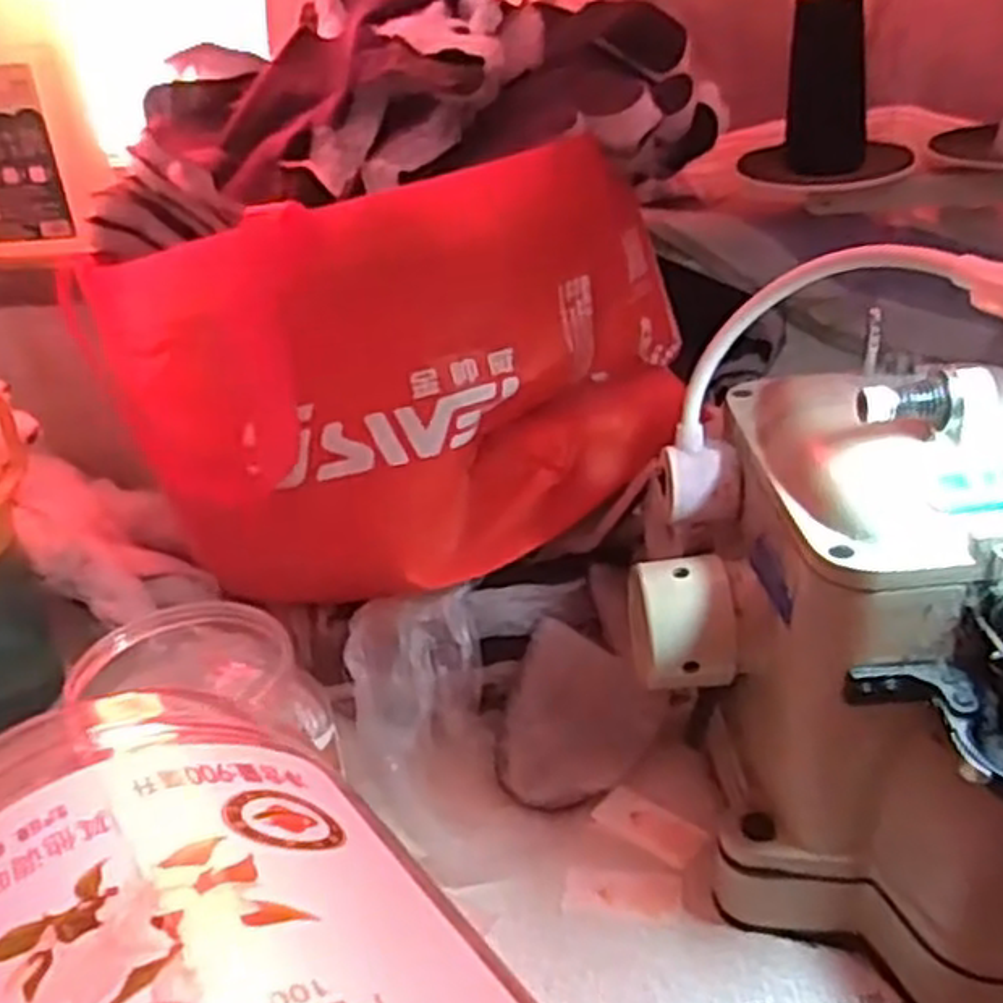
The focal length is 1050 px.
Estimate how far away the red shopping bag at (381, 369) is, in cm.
57.6
